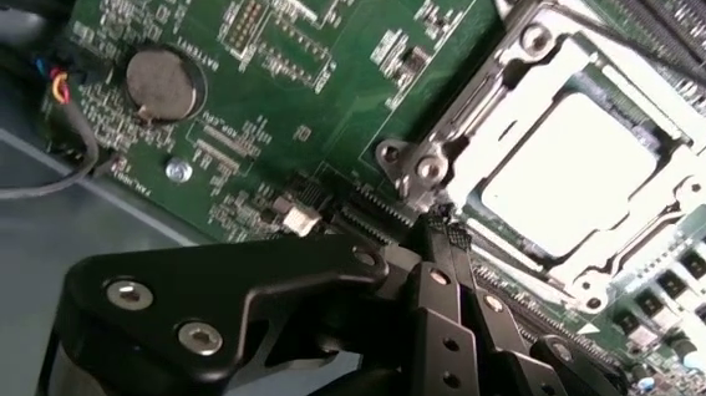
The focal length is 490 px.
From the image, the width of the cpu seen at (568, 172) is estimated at 4 centimeters.
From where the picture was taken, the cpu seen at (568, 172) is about 15 centimeters away.
